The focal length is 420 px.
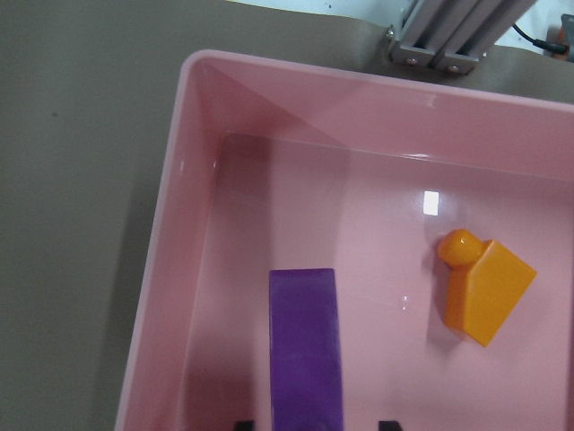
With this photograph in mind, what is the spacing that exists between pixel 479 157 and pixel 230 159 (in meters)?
0.184

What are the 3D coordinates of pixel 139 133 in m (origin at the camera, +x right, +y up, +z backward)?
(-0.113, 0.065, -0.319)

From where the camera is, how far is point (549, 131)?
25.0 cm

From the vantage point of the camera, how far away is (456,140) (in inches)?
11.07

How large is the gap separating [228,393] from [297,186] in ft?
0.517

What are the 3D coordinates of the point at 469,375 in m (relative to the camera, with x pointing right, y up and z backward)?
(0.132, -0.114, -0.302)

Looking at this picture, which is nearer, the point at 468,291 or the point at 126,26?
the point at 468,291

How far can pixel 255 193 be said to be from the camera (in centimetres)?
31.4

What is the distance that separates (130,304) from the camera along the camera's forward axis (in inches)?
11.90

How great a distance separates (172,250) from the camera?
234 millimetres

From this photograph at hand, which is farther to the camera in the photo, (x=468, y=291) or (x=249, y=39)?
(x=249, y=39)

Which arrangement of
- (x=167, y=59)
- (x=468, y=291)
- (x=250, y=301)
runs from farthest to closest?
(x=167, y=59)
(x=250, y=301)
(x=468, y=291)

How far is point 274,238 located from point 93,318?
0.142 m

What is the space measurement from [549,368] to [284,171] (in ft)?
0.798

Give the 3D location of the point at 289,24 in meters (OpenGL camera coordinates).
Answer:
(0.001, 0.155, -0.334)

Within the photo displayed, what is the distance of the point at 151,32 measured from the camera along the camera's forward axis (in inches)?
12.98

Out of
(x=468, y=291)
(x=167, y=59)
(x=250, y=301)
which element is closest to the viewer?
(x=468, y=291)

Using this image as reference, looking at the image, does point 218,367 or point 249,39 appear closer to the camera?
point 218,367

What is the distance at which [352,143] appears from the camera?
1.024 feet

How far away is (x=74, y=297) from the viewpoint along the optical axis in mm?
302

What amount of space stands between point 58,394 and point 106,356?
41 mm

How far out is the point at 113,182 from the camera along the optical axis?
0.313 metres

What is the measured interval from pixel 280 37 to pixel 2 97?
0.220 m
